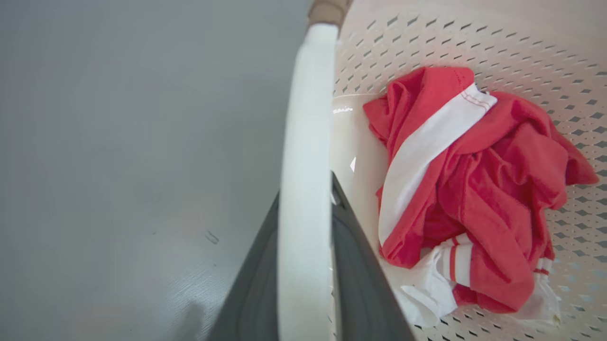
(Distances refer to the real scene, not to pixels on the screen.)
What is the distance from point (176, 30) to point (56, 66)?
0.651ft

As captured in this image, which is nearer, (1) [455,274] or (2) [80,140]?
(1) [455,274]

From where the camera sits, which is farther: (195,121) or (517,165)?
(195,121)

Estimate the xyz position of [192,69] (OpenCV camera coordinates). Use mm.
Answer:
(-134, -114, 278)

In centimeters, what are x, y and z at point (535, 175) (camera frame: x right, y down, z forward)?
(14.1, 0.7, 13.4)

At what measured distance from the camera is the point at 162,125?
269 mm

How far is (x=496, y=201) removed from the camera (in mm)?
137

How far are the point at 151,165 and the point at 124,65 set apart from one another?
13.0cm

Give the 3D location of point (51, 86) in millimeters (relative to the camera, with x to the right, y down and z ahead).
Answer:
(-355, -109, 305)

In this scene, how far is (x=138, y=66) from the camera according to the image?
27.4 cm

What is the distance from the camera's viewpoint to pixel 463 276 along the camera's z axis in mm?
142

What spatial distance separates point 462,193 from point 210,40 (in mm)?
308

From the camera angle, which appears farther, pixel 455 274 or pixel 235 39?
pixel 235 39

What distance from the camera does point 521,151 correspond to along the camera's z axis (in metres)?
0.138

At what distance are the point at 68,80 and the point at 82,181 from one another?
0.498 feet

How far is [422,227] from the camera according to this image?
147mm

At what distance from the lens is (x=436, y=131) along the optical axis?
140mm

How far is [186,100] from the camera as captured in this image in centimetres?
27.4

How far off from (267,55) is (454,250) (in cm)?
27.8

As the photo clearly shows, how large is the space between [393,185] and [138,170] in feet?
0.888

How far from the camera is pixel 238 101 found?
10.65 inches
